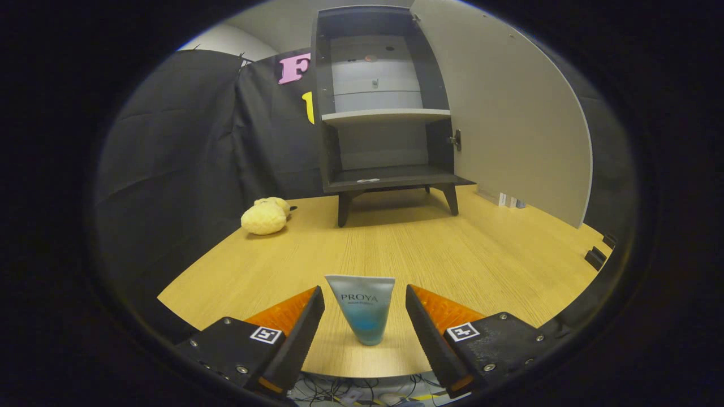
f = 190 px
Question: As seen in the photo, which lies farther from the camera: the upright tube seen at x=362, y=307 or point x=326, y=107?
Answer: Point x=326, y=107.

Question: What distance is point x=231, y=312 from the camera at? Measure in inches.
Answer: 8.0 in.

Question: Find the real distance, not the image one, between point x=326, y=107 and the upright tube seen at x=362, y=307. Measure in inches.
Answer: 21.3 in.

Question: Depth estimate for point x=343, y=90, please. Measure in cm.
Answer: 56.6 cm.

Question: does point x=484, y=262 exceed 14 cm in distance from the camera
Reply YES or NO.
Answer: YES.

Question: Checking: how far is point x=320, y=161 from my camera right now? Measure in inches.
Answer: 16.1 in.

